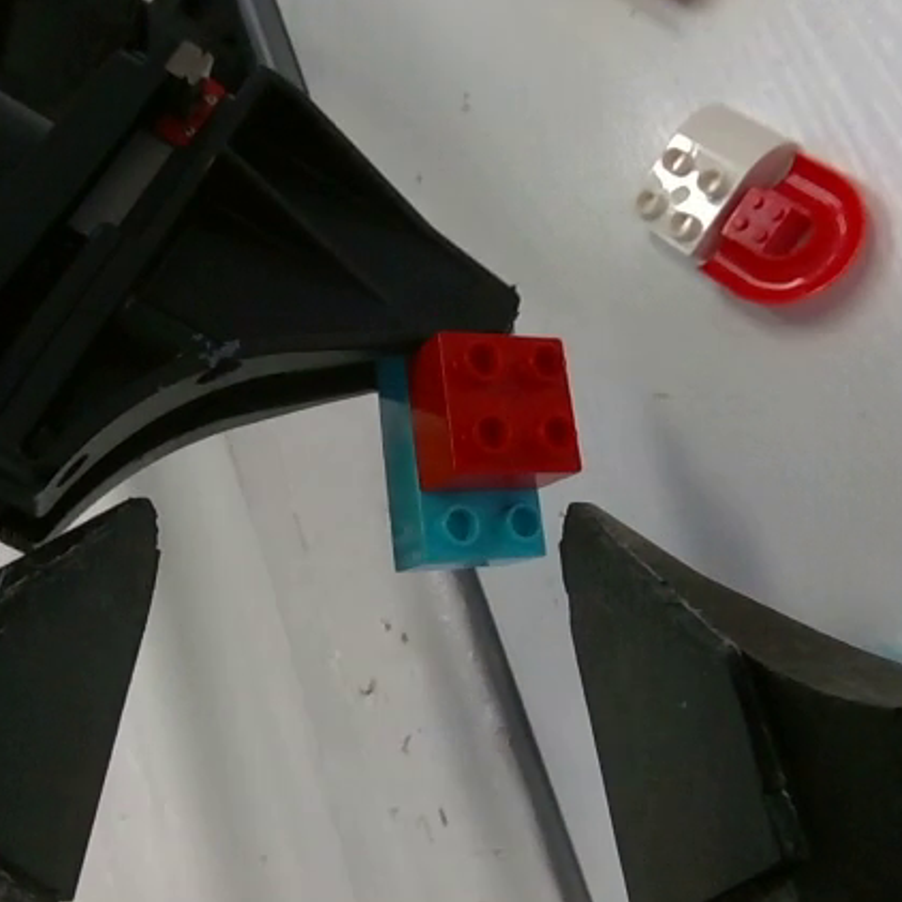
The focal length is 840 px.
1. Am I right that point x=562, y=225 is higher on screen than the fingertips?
Yes.
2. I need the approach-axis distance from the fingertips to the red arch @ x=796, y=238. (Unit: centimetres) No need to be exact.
14 centimetres.
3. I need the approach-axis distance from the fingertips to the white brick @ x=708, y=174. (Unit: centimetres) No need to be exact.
16 centimetres.
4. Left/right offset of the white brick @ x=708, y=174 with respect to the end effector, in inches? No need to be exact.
4 inches right.
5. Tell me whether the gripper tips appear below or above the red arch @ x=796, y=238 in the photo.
Below.
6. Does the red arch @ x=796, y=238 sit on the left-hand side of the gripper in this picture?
No.
